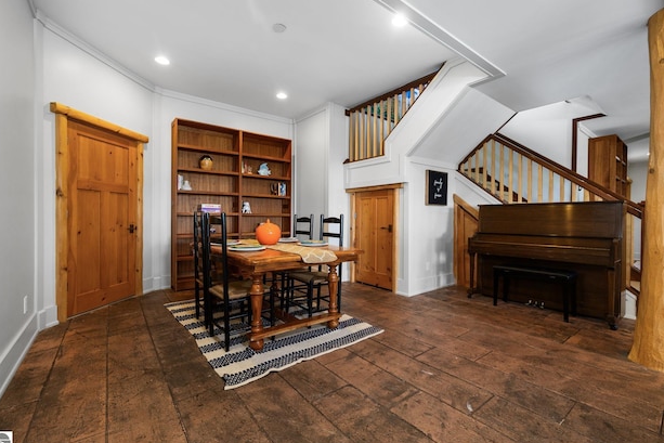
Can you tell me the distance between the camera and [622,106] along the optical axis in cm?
391

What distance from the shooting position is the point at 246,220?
4.91 metres

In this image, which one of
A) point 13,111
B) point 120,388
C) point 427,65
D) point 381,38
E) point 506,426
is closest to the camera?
point 506,426

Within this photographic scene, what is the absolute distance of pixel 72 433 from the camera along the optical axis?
1411mm

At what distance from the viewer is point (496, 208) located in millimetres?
3642

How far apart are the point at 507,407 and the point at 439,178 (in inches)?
123

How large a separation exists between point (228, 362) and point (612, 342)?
303 cm

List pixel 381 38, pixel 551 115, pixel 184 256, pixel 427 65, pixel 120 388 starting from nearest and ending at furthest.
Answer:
pixel 120 388 → pixel 381 38 → pixel 427 65 → pixel 184 256 → pixel 551 115

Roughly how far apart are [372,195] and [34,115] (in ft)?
12.1

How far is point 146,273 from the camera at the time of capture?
4031 mm

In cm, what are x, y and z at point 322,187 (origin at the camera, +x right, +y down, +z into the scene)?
(-15, -53, 469)

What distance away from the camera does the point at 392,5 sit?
2017 millimetres

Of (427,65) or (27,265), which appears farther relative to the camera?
(427,65)

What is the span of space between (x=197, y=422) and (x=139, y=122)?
3.70 meters

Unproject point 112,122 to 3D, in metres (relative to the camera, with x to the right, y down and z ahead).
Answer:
(-2.49, -1.12, 3.42)

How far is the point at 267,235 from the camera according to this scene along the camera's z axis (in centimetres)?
283

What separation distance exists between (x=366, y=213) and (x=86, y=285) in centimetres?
348

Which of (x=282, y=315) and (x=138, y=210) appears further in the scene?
(x=138, y=210)

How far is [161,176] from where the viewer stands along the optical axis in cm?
414

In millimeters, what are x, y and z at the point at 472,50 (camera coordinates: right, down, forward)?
(1214, -1472, 2536)

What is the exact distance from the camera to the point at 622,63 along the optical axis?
8.95 feet

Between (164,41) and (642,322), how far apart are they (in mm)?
4719
